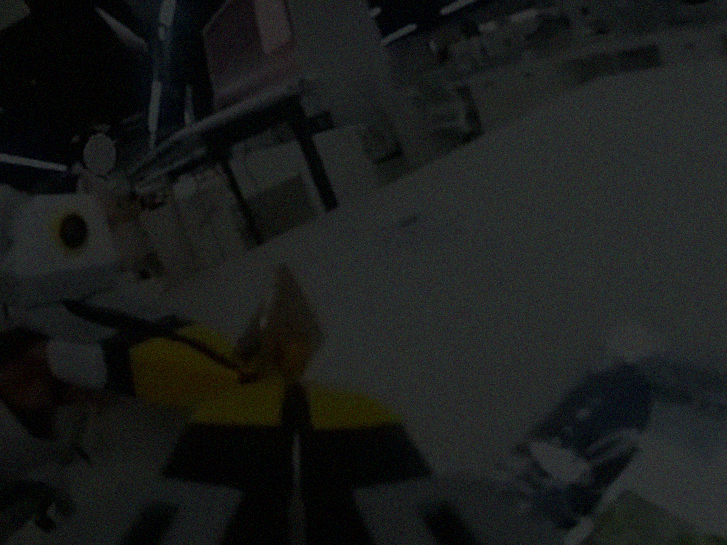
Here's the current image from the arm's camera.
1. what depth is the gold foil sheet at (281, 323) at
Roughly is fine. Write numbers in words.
six inches
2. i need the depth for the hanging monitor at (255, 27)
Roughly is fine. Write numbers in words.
twenty-three inches
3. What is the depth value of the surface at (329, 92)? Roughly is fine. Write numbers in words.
one hundred sixty-seven inches
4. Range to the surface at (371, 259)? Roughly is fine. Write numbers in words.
thirteen inches
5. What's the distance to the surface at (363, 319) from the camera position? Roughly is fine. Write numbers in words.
ten inches
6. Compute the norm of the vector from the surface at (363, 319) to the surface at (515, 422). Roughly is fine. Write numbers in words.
five inches
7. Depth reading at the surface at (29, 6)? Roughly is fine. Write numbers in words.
sixty-four inches
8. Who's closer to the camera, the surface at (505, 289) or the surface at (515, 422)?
the surface at (515, 422)
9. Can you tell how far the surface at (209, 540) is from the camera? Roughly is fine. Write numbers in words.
two inches
